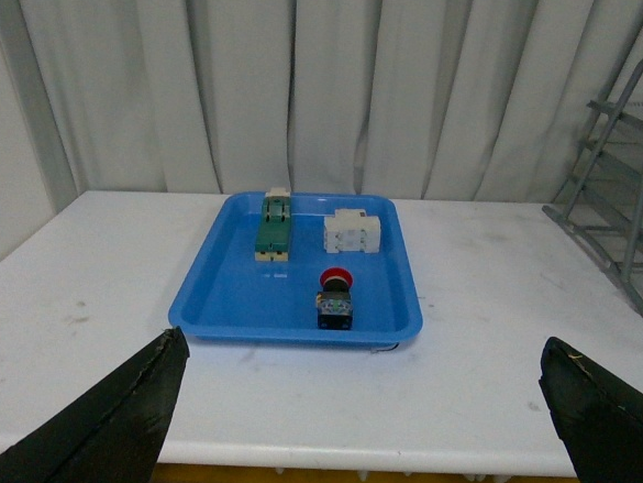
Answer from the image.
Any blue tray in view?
yes
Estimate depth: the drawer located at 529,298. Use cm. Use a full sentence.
I can't see the drawer here.
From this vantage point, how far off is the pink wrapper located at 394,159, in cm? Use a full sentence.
I don't see any pink wrapper in this image.
